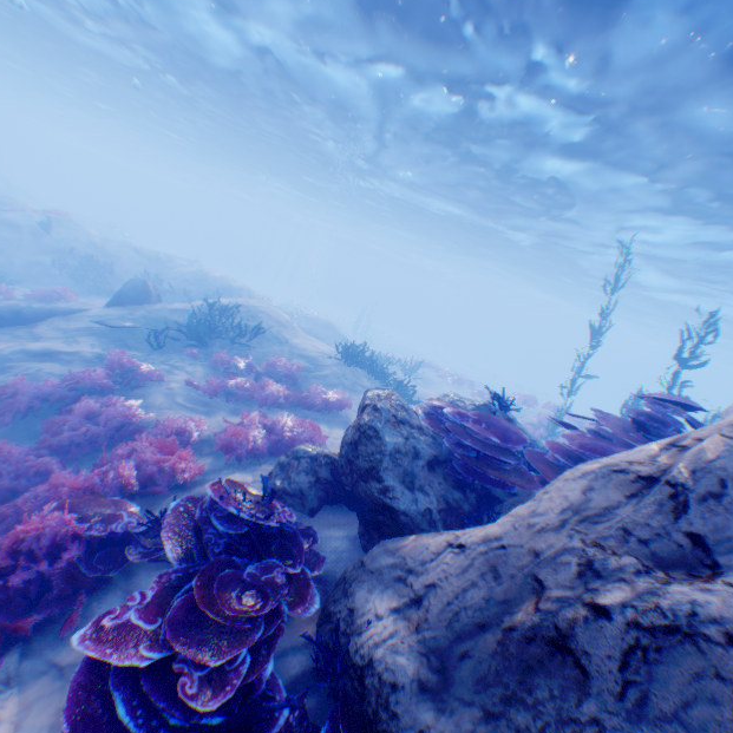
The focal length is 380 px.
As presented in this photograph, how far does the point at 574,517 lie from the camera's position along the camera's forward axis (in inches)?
124

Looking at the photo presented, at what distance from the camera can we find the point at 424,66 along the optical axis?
12339 mm

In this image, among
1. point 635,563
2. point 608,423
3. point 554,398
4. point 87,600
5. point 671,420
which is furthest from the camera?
point 554,398

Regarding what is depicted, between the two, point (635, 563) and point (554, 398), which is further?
point (554, 398)

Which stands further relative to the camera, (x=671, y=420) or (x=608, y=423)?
(x=608, y=423)

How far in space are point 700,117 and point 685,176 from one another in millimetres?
3603

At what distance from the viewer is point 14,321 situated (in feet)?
37.3

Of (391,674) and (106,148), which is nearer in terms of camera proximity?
(391,674)

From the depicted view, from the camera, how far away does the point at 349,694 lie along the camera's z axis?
307cm

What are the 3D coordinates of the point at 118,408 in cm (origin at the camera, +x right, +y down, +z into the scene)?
(-517, 89, 789)

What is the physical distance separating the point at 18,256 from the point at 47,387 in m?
16.4

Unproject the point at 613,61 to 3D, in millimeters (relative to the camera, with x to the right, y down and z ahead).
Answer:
(6262, -7723, 9500)

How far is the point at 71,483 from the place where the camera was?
5.33m

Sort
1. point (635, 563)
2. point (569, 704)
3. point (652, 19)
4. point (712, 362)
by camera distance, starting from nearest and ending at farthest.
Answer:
point (569, 704) < point (635, 563) < point (652, 19) < point (712, 362)

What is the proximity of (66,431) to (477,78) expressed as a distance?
14760 millimetres

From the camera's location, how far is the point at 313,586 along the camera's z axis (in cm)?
395

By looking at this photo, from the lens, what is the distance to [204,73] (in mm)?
19079

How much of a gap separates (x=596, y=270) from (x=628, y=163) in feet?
60.2

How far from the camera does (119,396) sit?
328 inches

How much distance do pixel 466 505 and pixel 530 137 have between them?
14905 mm

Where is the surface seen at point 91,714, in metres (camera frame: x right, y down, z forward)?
(-1.95, 2.46, 2.70)

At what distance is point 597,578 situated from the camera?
2.67 metres

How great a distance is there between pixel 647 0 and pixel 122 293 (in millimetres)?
16341
